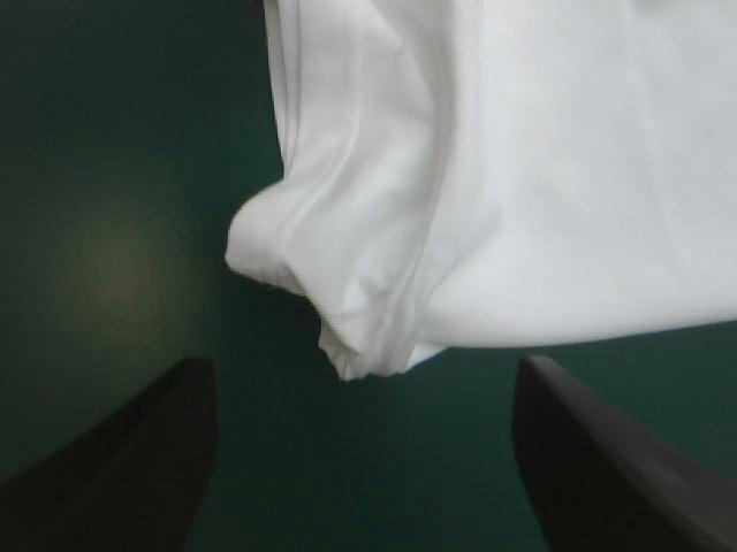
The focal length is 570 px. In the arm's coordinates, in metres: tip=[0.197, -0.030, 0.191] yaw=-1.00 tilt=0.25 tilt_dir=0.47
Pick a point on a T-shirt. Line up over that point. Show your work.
T-shirt: pixel (510, 169)
Spot straight below the gripper: (362, 317)
Offset right in the picture: about 0.062 m
Offset up in the picture: about 0.050 m
Picture right, in the arm's axes = (cos(yaw), sin(yaw)) = (cos(-1.00), sin(-1.00)) = (0.540, -0.841)
Picture up, in the arm's axes = (-sin(yaw), cos(yaw)) = (0.841, 0.540)
Move = offset right * picture right + offset up * picture up = 0.062 * (0.540, -0.841) + 0.050 * (0.841, 0.540) = (0.076, -0.025) m
Target = tip + move = (0.197, -0.030) + (0.076, -0.025) = (0.273, -0.055) m
Distance to move = sqrt(0.076^2 + (-0.025)^2) = 0.080 m
Lined up already (within 0.02 m)? 0.080 >= 0.02, so no
